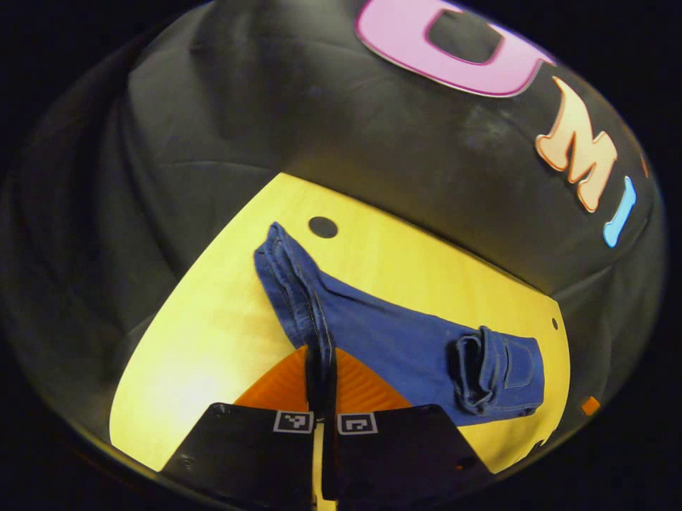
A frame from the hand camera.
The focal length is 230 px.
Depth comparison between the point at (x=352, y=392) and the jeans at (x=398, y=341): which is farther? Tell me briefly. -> The jeans at (x=398, y=341) is the more distant one.
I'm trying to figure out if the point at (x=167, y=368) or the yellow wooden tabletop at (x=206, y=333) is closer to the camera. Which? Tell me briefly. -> The point at (x=167, y=368) is closest.
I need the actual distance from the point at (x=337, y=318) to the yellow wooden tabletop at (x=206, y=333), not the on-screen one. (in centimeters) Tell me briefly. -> Close to 14.5 centimetres.
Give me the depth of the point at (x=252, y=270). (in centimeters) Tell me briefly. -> 26.2 centimetres from the camera.
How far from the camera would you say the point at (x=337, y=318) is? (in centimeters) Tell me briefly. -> Around 24.6 centimetres.
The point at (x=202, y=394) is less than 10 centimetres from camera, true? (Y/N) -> N
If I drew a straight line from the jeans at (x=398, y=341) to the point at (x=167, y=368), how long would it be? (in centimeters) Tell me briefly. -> The distance is about 26.2 centimetres.
